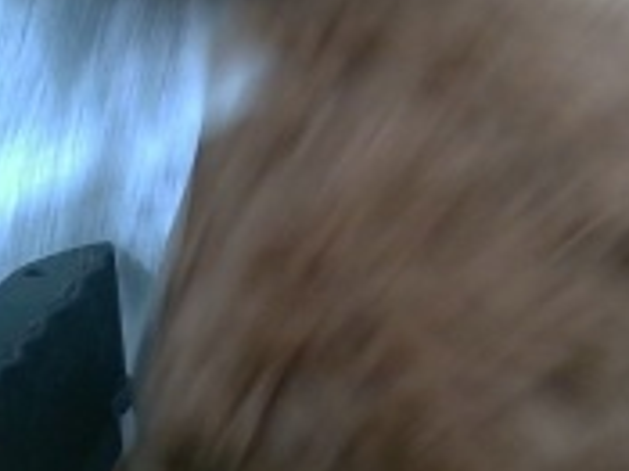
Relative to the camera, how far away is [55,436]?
0.263 feet

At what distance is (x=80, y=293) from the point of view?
8.7 centimetres

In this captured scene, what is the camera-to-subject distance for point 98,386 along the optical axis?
0.091 meters

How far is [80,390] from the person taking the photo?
0.086 m

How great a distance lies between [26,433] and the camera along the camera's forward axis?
0.244 ft

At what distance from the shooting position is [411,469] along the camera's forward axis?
8.8 cm
